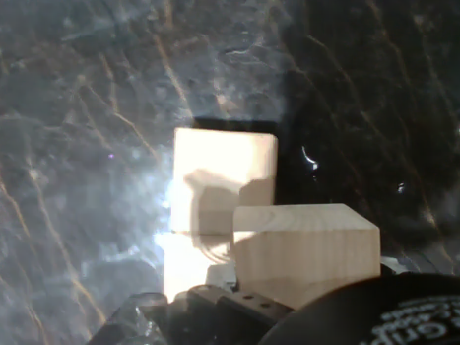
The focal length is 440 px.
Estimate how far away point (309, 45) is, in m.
0.31
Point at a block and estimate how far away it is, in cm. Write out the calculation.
Position in the image: (225, 161)
Edge pixels: (221, 234), (226, 132)
Size in pixels = sqrt((226 - 221)^2 + (234 - 132)^2) = 102 px
True size ≈ 6.1 cm
Depth = focal length * true size / size in pixels = 440 * 6.1 / 102 = 26.3 cm
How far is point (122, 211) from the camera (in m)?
0.33
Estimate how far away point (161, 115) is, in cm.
32.0
